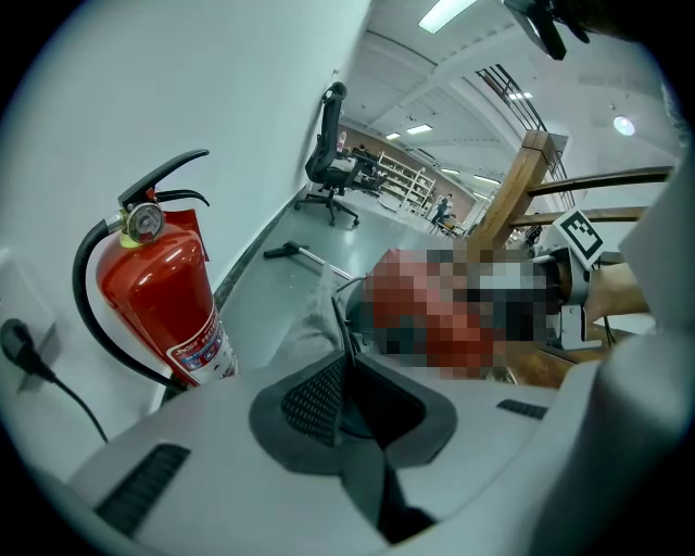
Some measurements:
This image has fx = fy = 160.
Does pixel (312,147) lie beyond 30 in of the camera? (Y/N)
Y
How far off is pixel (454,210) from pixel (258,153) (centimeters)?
625.8 cm
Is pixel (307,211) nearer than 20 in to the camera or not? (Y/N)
N
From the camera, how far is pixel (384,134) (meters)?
4.652 m
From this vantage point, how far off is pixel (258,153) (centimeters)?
45.4 cm
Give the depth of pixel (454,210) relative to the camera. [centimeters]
486.3 cm
